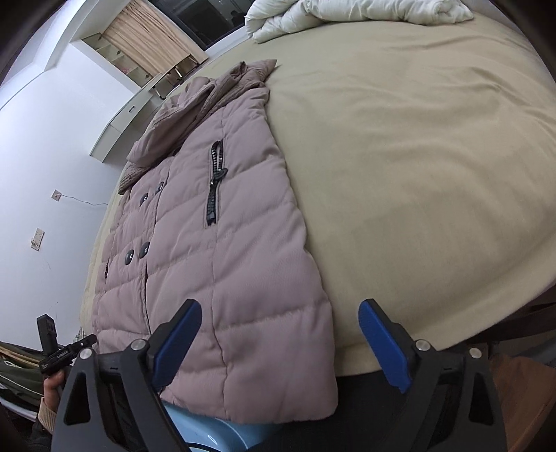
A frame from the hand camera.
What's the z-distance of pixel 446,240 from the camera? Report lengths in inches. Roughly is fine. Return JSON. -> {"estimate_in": 4}
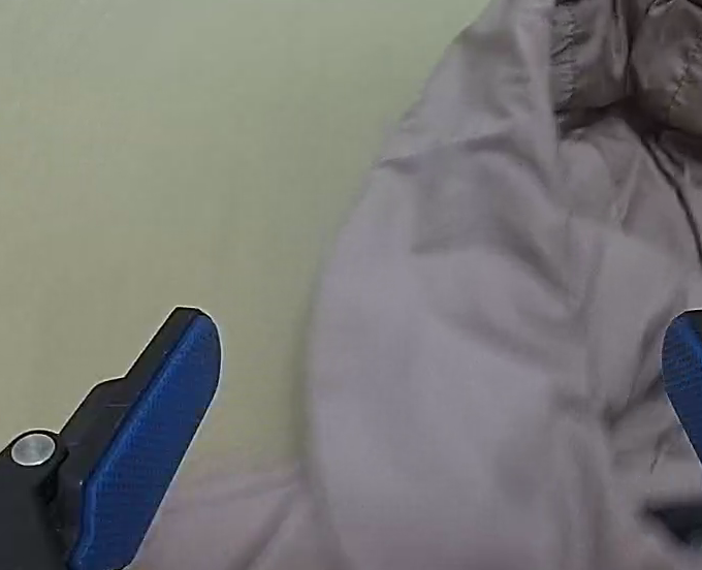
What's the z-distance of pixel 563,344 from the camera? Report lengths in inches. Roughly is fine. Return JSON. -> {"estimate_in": 7}
